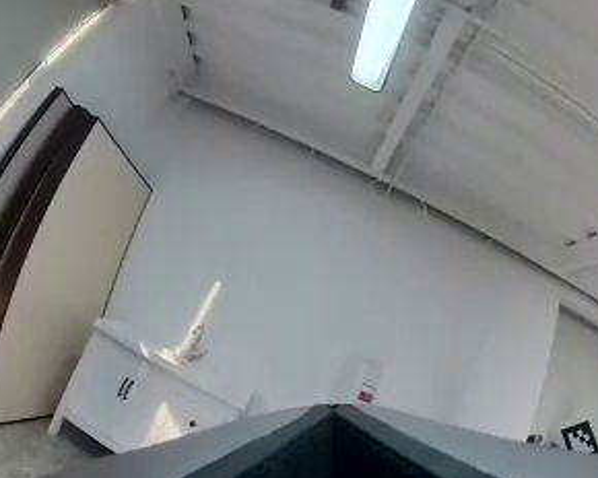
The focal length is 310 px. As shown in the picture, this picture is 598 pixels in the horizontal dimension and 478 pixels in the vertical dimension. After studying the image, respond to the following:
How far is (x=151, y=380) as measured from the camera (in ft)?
5.417

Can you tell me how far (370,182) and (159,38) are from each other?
219.4 cm

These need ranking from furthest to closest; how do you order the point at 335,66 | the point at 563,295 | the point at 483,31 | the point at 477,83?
1. the point at 563,295
2. the point at 335,66
3. the point at 477,83
4. the point at 483,31

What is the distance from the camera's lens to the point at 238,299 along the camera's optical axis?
2306mm

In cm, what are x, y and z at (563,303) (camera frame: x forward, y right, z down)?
(239.5, 258.6, 61.7)

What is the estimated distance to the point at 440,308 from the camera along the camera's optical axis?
7.549 feet

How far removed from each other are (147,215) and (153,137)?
805mm

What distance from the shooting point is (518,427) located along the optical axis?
1947mm

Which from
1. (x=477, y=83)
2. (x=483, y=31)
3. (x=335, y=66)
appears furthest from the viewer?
(x=335, y=66)

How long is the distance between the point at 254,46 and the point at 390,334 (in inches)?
97.31

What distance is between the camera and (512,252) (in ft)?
8.169

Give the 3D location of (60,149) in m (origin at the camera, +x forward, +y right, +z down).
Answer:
(1.640, -1.434, -0.548)

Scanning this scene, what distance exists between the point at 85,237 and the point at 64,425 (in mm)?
1276

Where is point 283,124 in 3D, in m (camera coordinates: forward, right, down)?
(2.671, -0.144, -1.004)

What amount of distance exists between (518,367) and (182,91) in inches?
158.12

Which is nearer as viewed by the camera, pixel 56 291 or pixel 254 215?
pixel 56 291

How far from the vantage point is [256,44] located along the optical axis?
7.293 feet

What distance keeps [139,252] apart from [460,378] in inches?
108.44

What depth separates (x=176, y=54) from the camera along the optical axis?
2.485 m

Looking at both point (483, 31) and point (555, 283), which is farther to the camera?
point (555, 283)

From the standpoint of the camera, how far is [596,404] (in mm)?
2138

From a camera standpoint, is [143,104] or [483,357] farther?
[143,104]

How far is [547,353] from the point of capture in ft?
7.138
